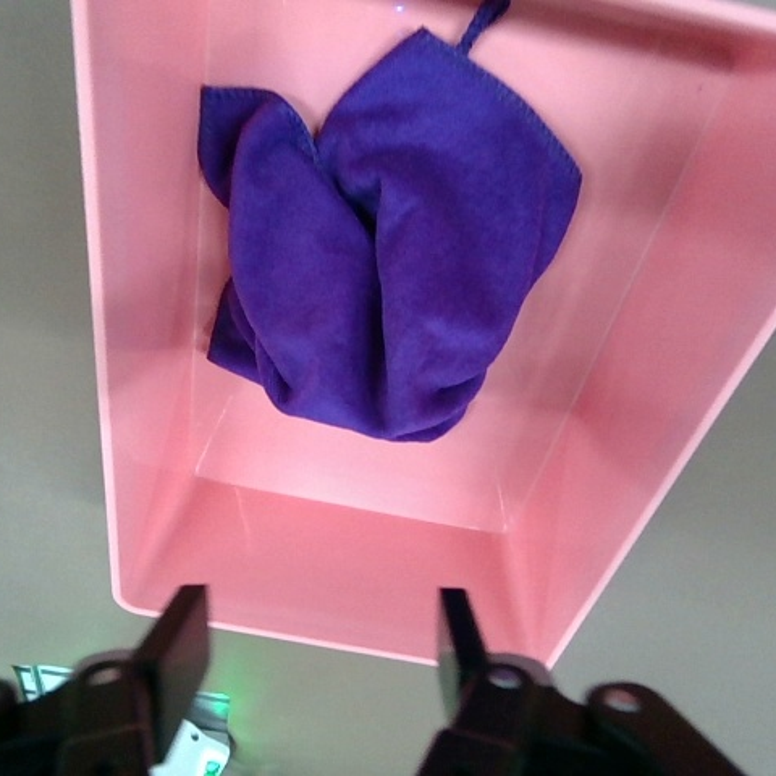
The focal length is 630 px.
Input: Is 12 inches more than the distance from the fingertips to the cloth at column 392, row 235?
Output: yes
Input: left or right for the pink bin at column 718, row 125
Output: Right, I think.
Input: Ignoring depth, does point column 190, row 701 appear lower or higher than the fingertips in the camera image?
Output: In the camera image, point column 190, row 701 appears lower than the fingertips.
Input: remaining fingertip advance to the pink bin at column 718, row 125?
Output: About 122 millimetres, forward only.
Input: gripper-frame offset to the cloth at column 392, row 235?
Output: The fingertips will meet the cloth at column 392, row 235 after a gripper-frame move of 22 millimetres to the right, 114 millimetres up and 124 millimetres forward.
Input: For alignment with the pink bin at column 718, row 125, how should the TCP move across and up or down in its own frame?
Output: Move the gripper 163 millimetres to the right and 161 millimetres up.
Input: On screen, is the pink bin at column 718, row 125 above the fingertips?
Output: Yes.
